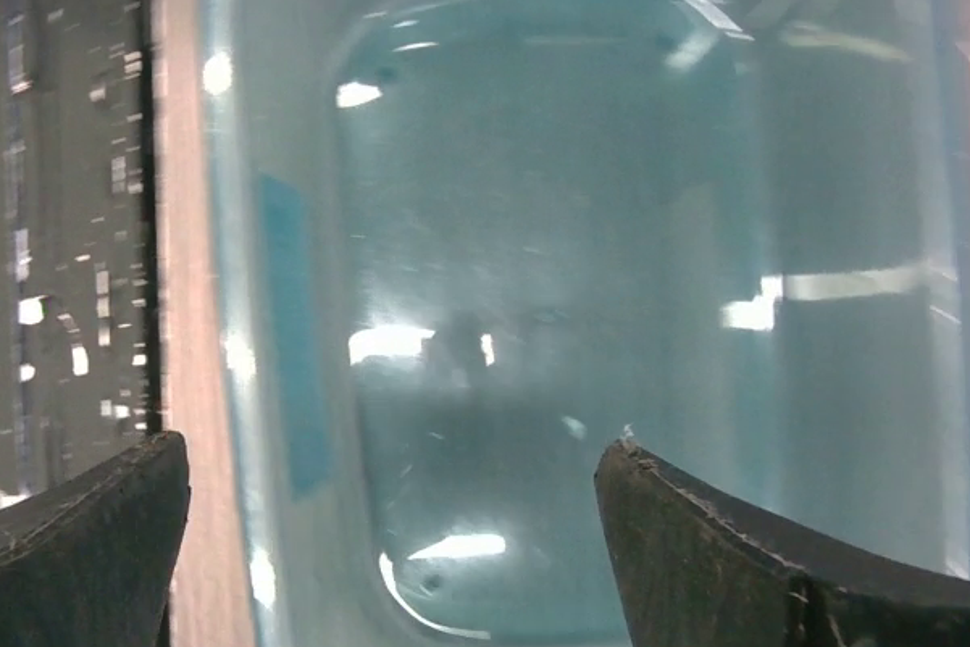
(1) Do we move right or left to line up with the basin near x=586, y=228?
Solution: Hmm, right.
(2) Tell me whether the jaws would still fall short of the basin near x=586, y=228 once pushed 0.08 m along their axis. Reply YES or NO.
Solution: YES
